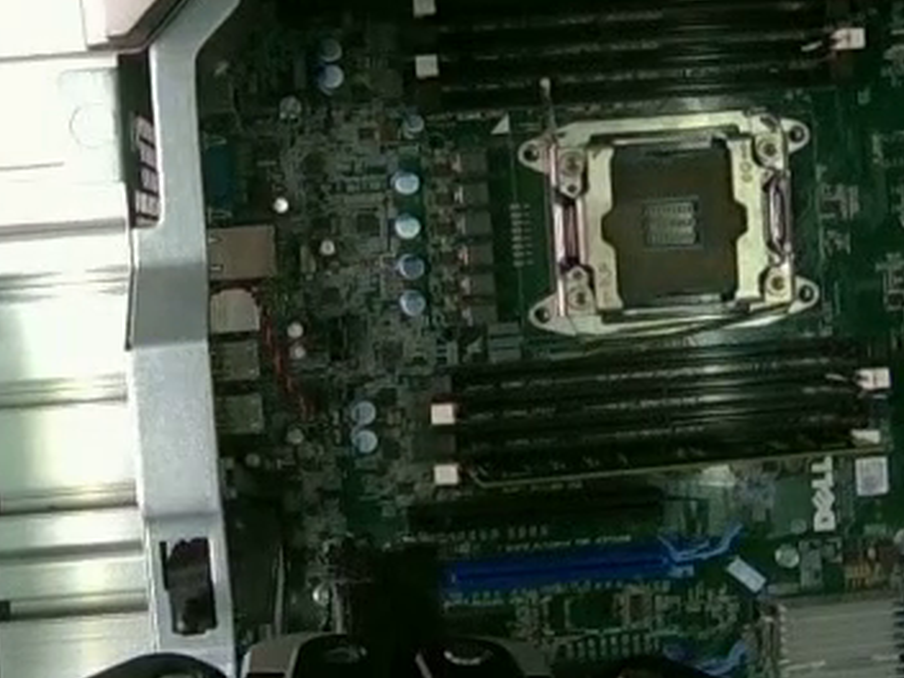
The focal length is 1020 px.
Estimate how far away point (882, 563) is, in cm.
35.8
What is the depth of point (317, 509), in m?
0.354
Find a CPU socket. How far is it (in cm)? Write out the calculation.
Pixel: (669, 204)
Opposite edges: (552, 230), (788, 215)
Size in pixels = sqrt((788 - 552)^2 + (230 - 215)^2) = 236 px
Real size: about 8.3 cm
Distance = focal length * real size / size in pixels = 1020 * 8.3 / 236 = 35.9 cm
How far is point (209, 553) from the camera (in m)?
0.204
